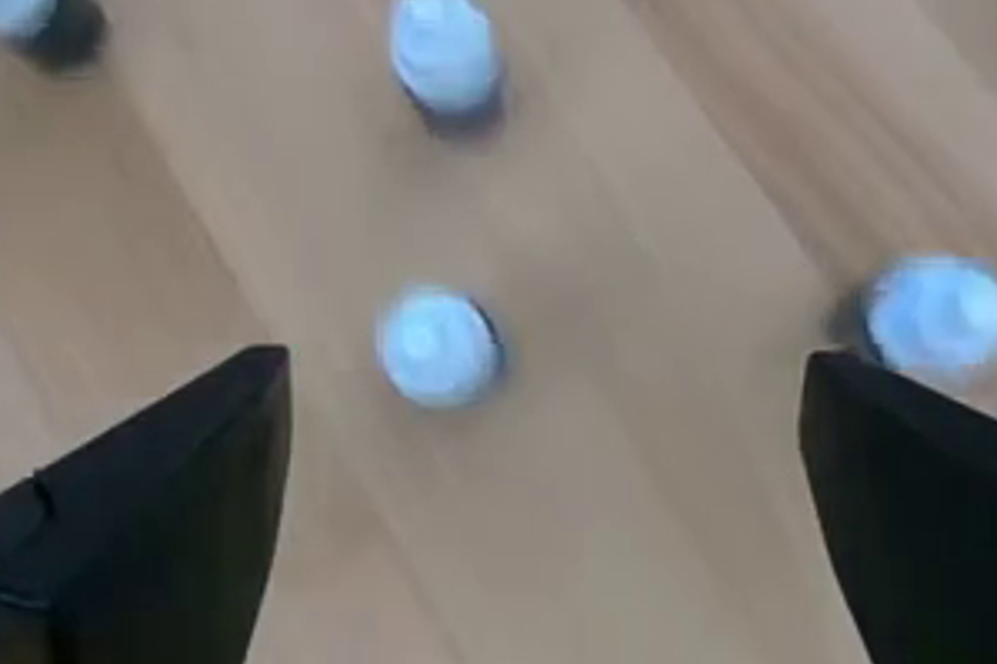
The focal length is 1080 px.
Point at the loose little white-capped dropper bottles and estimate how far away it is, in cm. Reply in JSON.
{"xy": [435, 348], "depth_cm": 16.4}
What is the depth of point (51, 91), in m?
0.23
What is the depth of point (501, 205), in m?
0.21
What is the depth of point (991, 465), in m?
0.08
